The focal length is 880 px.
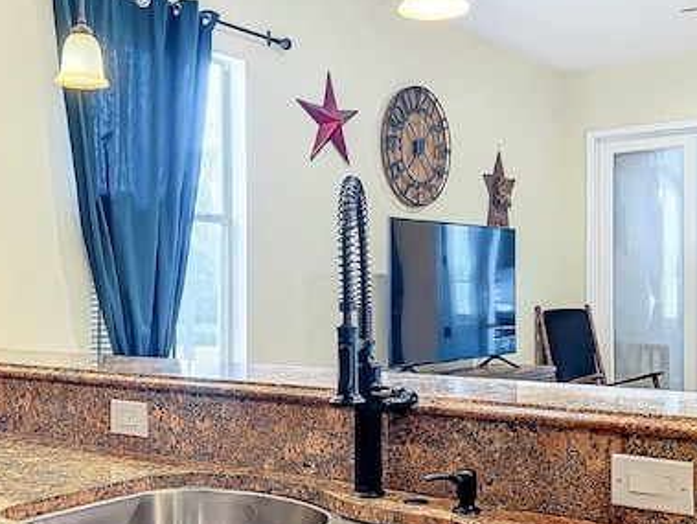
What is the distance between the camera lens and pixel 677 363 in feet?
19.5

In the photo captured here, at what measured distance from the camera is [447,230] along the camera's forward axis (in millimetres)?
4714

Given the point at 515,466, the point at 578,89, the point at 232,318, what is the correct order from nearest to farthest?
1. the point at 515,466
2. the point at 232,318
3. the point at 578,89

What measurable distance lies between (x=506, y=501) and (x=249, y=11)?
115 inches

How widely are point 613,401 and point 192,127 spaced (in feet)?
7.76

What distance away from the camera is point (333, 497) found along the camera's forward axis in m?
1.51

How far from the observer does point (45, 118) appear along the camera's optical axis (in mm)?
3033

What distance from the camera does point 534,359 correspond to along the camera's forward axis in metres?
5.96

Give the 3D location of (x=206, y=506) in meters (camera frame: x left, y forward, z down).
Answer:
(0.27, 1.67, 0.47)

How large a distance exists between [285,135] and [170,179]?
815mm

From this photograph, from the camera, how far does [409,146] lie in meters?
4.77

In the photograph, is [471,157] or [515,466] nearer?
[515,466]

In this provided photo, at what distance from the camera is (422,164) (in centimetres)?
490

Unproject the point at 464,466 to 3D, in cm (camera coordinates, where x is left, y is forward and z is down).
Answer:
(-20, 147, 34)

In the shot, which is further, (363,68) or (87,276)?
(363,68)

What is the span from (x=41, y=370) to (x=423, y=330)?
2625mm

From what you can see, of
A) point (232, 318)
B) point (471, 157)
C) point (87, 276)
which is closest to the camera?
point (87, 276)

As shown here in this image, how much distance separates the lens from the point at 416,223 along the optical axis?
448 centimetres

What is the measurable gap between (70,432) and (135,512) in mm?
475

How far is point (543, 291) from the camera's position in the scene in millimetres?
6131

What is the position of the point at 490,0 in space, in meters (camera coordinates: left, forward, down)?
(-0.77, 4.77, -1.41)

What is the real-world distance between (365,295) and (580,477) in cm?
47

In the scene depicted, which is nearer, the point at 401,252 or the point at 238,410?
the point at 238,410
